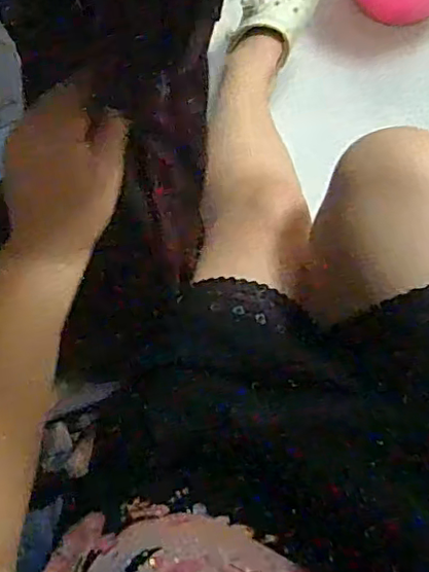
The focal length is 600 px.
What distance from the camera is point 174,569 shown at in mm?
283

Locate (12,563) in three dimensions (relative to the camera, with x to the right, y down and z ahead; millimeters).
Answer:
(-120, 159, 369)

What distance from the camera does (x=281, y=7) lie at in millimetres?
972

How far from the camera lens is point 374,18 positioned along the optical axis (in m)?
1.21

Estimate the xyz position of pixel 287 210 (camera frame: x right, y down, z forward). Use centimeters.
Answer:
(7.4, -8.3, 65.8)

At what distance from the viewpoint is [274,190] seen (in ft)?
2.21

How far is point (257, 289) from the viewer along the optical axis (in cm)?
60.8

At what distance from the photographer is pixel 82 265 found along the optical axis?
39.8cm

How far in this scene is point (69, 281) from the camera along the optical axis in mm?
397

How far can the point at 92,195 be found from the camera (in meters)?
0.39

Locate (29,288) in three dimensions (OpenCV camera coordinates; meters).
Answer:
(-0.123, 0.001, 0.391)

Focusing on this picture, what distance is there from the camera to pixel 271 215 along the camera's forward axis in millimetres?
654
